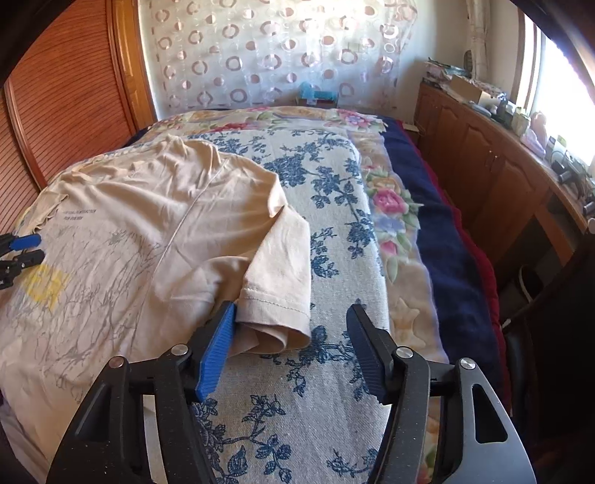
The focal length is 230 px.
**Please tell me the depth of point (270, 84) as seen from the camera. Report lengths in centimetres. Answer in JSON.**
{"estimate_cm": 157.0}

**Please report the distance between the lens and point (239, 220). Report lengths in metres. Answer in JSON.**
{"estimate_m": 0.182}

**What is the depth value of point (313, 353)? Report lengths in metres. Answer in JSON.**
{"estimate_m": 0.121}

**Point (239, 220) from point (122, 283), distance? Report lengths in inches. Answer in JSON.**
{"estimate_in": 4.4}

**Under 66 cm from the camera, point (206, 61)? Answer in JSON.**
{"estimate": false}

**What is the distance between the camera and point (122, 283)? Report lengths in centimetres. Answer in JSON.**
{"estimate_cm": 14.7}

